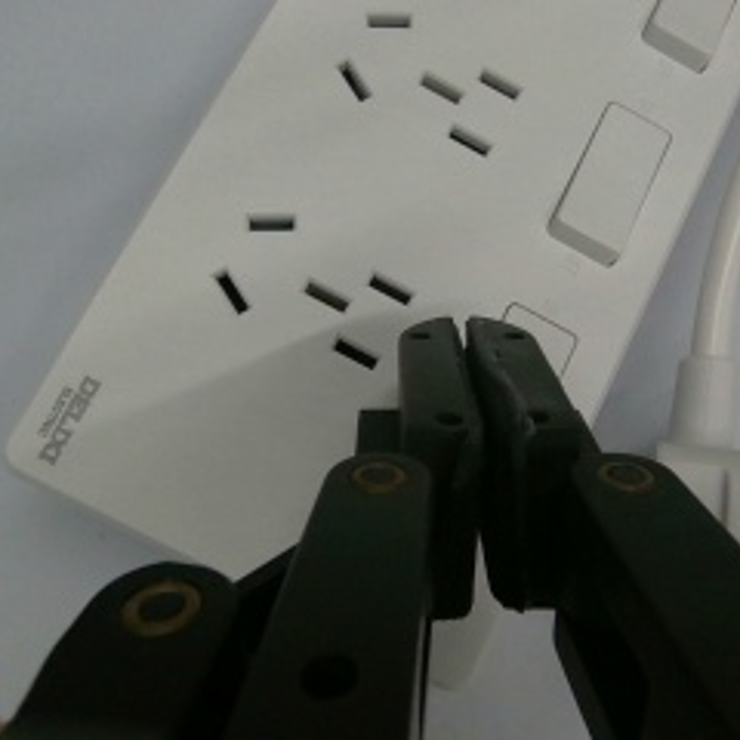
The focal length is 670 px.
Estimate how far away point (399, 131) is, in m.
0.120
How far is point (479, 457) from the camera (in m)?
0.076
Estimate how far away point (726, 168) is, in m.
0.149
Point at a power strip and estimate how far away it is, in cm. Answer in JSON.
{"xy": [445, 161], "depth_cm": 12.0}
